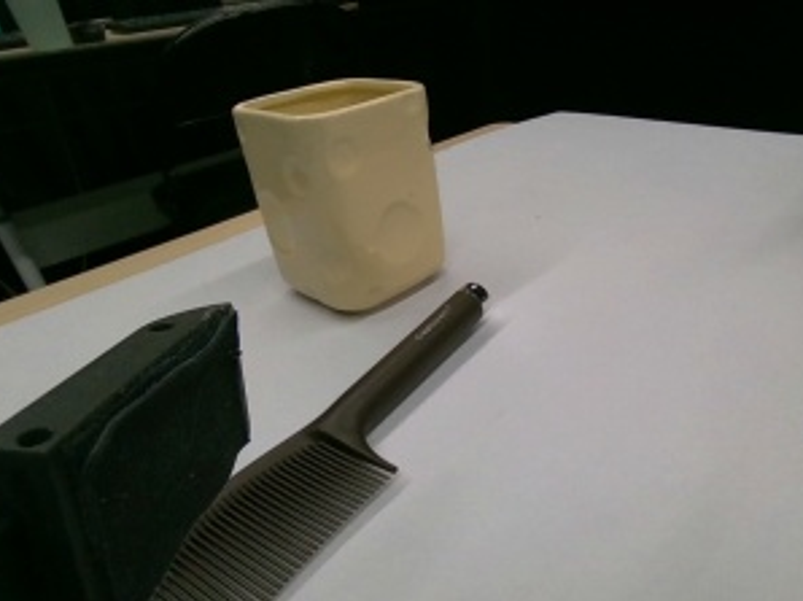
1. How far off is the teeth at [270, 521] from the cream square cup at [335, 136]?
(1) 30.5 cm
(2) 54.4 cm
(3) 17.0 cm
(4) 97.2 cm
(3)
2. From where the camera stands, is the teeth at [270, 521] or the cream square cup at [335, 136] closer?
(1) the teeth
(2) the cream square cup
(1)
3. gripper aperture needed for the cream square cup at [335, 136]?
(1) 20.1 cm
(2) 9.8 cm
(2)
